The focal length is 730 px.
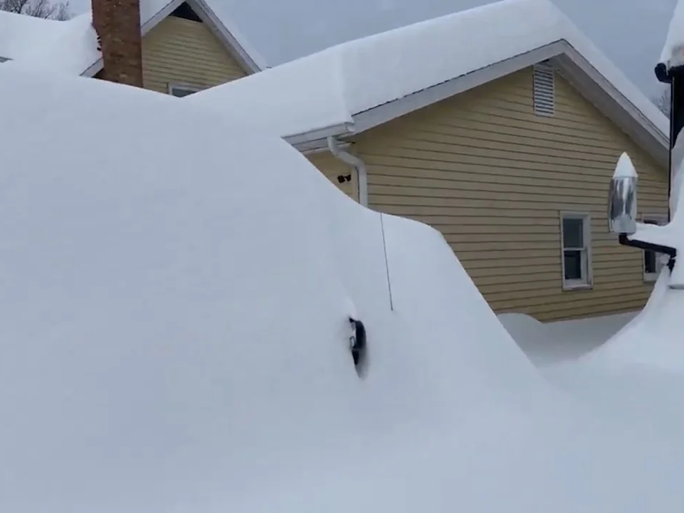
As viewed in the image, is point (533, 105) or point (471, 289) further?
point (533, 105)

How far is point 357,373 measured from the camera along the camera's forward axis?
4.37 meters

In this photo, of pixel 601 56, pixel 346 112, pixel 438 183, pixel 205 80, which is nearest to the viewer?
pixel 346 112

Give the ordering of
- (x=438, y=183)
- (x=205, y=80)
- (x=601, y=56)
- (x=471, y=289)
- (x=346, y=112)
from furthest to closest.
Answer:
(x=205, y=80) → (x=601, y=56) → (x=438, y=183) → (x=346, y=112) → (x=471, y=289)

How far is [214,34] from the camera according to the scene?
17811 mm

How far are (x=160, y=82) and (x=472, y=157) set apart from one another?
8.42 m

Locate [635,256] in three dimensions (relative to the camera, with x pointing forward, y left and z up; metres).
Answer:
(14.30, -5.59, 0.01)

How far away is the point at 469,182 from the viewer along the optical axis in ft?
36.5

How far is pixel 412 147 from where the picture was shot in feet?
33.5

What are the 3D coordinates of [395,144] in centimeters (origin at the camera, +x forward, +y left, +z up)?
(996, -71, 152)

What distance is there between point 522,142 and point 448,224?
2370 millimetres

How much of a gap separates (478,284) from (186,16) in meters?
10.4

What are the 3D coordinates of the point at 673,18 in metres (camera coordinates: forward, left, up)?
(9.61, -4.23, 3.04)

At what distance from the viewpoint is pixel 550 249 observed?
1249cm

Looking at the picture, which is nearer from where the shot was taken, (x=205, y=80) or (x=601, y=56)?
(x=601, y=56)

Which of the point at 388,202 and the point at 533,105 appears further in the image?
the point at 533,105

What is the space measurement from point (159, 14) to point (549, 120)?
8725 mm

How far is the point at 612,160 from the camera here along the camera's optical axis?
13.8 metres

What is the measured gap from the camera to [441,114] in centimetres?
1069

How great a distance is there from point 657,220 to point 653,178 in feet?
2.86

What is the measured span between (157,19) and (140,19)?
0.87 meters

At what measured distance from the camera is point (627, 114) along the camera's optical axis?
1351 centimetres

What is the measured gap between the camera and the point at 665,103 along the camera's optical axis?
164ft
